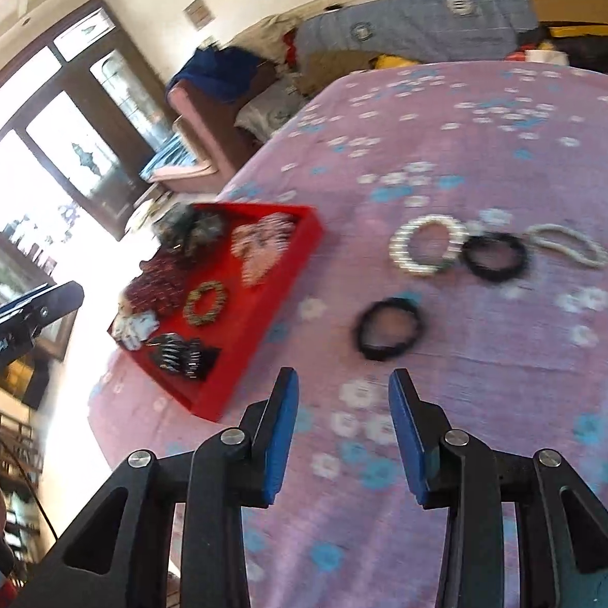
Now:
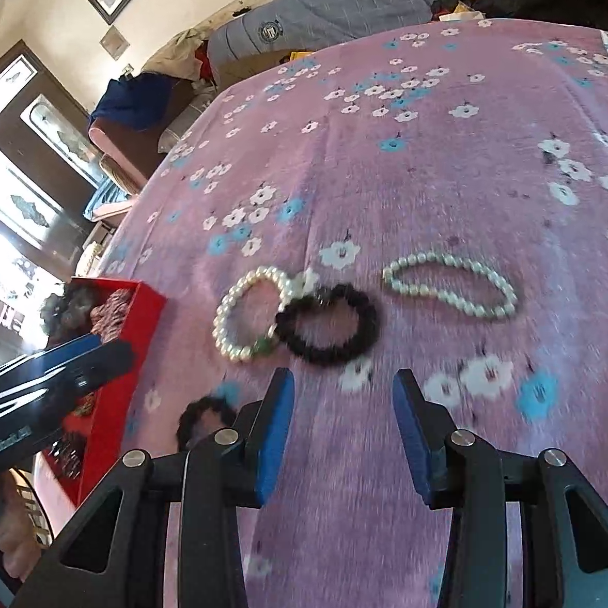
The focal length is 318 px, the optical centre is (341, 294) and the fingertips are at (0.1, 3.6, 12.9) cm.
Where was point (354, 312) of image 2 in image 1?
[514, 252]
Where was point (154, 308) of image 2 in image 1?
[317, 233]
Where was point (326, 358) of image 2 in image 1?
[493, 277]
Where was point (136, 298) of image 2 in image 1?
[308, 219]
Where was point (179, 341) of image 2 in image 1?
[346, 260]
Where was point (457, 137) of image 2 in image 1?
[566, 158]
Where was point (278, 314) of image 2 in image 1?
[458, 245]
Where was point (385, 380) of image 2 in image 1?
[536, 294]
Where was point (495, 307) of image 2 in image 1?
[597, 262]
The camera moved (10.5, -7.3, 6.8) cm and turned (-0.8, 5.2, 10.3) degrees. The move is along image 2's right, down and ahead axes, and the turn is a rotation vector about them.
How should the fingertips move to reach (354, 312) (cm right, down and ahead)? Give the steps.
In image 1: (514, 252)
Lens distortion: too large to triangulate
Estimated depth ≈ 18.5 cm
Right of the camera = (x - centre x) · depth / focal length = (354 - 341) · 18.5 / 318 = 0.8 cm
Down from the camera = (y - centre y) · depth / focal length = (312 - 294) · 18.5 / 318 = 1.0 cm
From the fingertips = (right, down, depth) - fingertips = (0.8, 1.0, 18.5) - (0.1, 3.6, 12.9) = (0.7, -2.6, 5.6) cm
Would the fingertips close on that exact spot? no
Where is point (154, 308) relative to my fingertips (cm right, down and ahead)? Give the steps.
In image 1: (317, 233)
Lens distortion: too large to triangulate
Estimated depth ≈ 25.7 cm
Right of the camera ≈ -17.3 cm
Down from the camera ≈ 1.3 cm
From the fingertips = (right, down, depth) - fingertips = (-17.3, 1.3, 25.7) - (0.1, 3.6, 12.9) = (-17.4, -2.3, 12.8) cm
Would the fingertips close on that exact spot? no
